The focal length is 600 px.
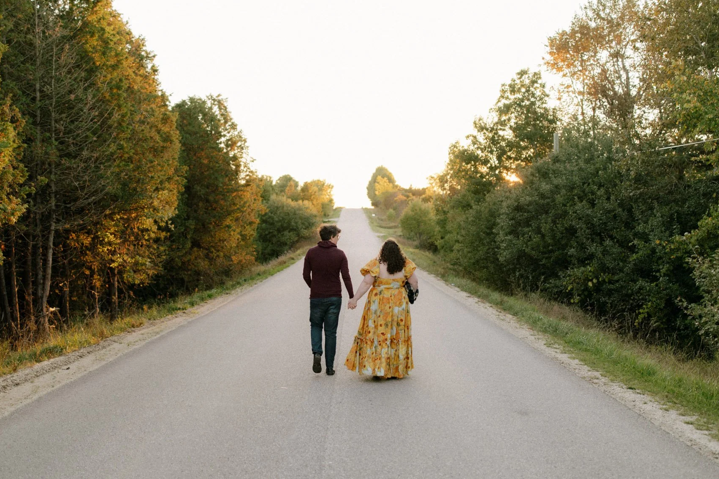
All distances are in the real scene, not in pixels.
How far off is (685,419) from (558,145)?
25.0 metres

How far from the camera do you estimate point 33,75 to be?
1483 centimetres

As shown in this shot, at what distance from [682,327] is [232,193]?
2319 centimetres

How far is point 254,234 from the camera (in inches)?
1527

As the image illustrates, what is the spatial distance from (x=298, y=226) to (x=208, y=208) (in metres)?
32.5

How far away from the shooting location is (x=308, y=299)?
58.7 feet

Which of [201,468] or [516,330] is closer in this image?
[201,468]

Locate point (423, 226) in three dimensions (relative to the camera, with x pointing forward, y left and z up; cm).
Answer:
(6050, -648, 133)

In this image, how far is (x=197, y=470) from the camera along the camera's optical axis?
4653 millimetres

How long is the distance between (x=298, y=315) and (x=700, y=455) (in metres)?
10.2

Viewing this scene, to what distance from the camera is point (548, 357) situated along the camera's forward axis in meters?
9.61

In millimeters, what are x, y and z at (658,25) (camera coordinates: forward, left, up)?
(20662, -10407, 7453)

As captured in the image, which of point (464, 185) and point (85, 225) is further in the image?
point (464, 185)

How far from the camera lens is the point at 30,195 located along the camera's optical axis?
50.9ft

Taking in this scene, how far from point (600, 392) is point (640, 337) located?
10.1m

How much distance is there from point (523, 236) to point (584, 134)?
4.44m

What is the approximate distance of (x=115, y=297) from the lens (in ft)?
74.2

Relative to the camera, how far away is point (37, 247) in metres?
16.6

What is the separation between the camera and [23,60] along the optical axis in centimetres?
1504

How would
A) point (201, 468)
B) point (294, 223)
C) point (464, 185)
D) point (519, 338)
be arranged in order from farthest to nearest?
point (294, 223)
point (464, 185)
point (519, 338)
point (201, 468)

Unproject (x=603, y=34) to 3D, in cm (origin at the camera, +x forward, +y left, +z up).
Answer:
(3182, -1308, 1098)

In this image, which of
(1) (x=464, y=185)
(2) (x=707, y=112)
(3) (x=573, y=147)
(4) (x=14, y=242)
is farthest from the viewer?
(1) (x=464, y=185)
